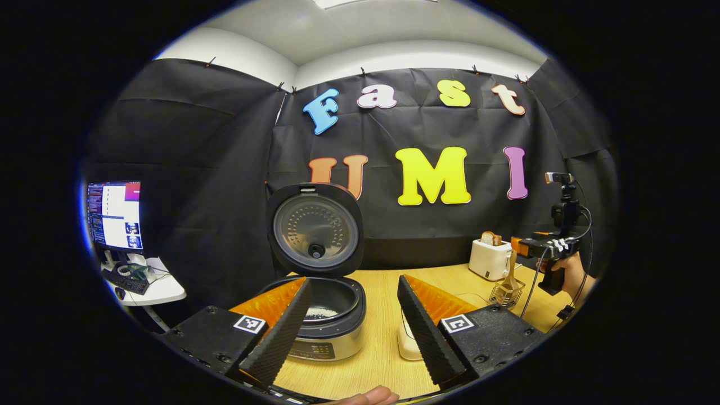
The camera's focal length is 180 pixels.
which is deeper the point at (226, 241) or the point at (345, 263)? the point at (226, 241)
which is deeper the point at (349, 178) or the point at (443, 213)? the point at (349, 178)
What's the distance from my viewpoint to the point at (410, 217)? 79.1 cm
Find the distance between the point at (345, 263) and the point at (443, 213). 56.9 cm
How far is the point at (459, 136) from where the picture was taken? 70.4 cm
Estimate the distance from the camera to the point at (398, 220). 80.5 cm
